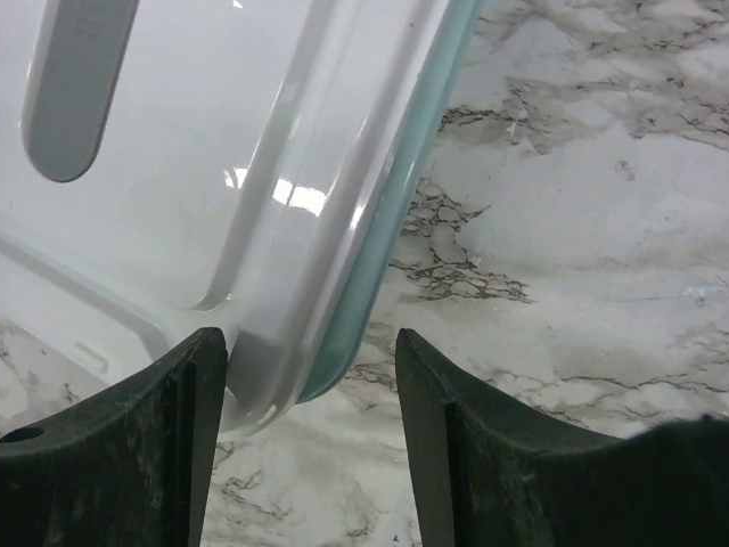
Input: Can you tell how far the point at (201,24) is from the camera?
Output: Approx. 14.5cm
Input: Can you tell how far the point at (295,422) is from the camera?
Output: Approx. 31.9cm
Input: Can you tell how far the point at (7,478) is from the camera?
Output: Approx. 4.6cm
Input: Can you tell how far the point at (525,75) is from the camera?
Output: Approx. 27.6cm
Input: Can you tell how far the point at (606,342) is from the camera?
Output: Approx. 27.4cm
